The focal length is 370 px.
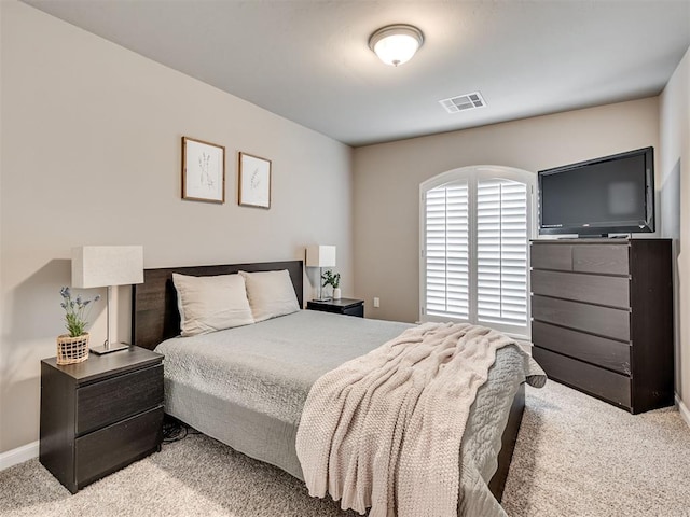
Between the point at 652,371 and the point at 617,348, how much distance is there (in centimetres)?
30

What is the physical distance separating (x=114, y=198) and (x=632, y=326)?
3.84m

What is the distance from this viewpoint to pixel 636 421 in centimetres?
256

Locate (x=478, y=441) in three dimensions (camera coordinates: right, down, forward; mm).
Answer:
(518, 711, 1421)

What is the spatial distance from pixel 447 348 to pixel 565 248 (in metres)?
1.77

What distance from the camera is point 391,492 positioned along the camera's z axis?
134cm

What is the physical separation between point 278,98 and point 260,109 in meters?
0.32

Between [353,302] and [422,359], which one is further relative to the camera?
[353,302]

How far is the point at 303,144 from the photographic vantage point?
4219mm

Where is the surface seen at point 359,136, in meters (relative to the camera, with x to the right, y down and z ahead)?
(0.18, -1.54, 4.60)

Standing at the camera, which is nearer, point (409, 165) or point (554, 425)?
point (554, 425)

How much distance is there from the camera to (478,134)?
13.9 ft

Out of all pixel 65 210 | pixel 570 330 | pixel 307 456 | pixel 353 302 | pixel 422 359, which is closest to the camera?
pixel 307 456

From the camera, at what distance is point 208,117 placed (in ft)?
10.3

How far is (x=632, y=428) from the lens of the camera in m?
2.47

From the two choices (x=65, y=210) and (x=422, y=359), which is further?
(x=65, y=210)

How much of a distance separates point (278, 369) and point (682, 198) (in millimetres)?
3074

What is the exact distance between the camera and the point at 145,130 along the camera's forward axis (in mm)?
2697

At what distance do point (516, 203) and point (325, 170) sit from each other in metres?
2.27

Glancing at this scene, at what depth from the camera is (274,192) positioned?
3.83m

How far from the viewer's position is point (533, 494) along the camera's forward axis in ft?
5.99

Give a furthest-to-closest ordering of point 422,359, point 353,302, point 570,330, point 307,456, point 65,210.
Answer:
point 353,302, point 570,330, point 65,210, point 422,359, point 307,456

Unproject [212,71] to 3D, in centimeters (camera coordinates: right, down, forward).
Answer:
(-105, -148, 289)
